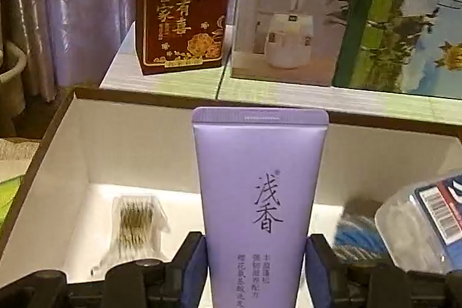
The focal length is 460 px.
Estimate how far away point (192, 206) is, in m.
0.423
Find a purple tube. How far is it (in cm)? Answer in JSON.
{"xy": [256, 227], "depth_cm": 12.7}
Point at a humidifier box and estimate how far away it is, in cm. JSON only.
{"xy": [294, 5], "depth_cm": 52.1}
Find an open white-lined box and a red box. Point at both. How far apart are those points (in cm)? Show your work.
Open white-lined box: at (392, 154), depth ≈ 39.7 cm
Red box: at (186, 8), depth ≈ 52.6 cm
Offset across the image ≈ 26.3 cm
Depth offset = 52.6 - 39.7 = 12.9 cm
Total distance = sqrt(offset across the image^2 + depth offset^2) = sqrt(26.3^2 + 12.9^2) = 29.3 cm
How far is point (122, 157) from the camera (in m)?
0.399
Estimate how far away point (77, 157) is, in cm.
37.7
